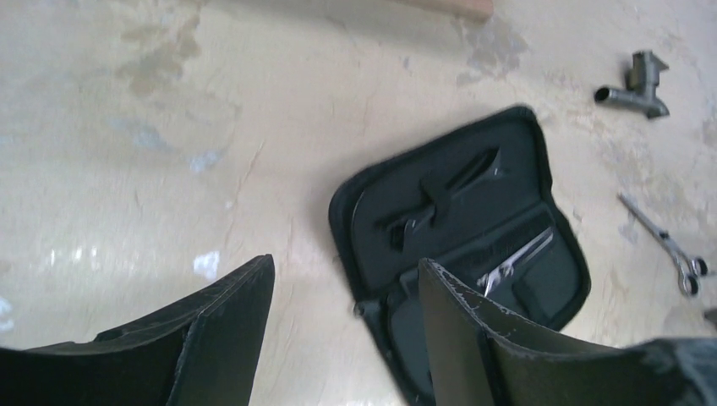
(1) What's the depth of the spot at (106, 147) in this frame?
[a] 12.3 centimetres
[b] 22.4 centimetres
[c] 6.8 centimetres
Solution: b
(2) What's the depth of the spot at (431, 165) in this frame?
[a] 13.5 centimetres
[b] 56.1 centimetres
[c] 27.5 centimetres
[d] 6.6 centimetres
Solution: c
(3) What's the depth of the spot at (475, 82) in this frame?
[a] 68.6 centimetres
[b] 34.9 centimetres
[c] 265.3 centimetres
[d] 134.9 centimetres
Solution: b
